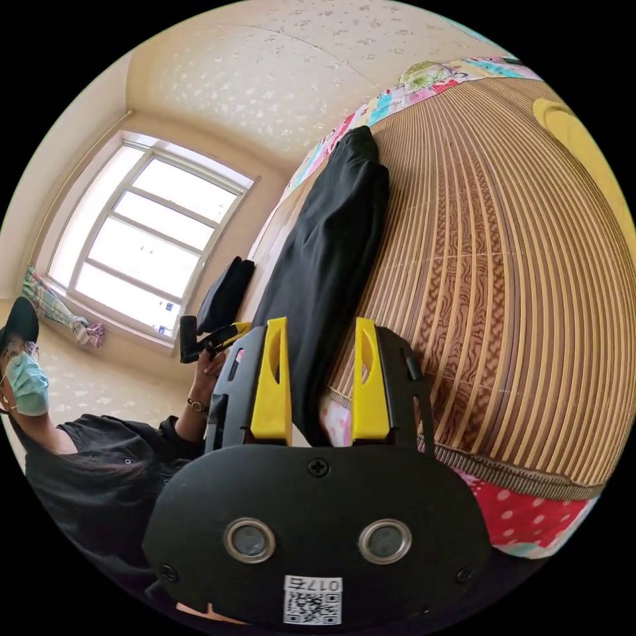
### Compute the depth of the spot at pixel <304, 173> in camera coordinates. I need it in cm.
85.4 cm.

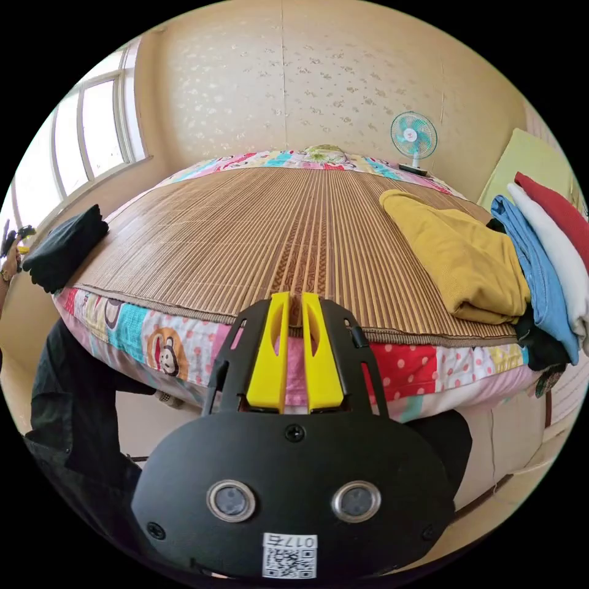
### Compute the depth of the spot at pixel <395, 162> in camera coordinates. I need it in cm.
94.3 cm.

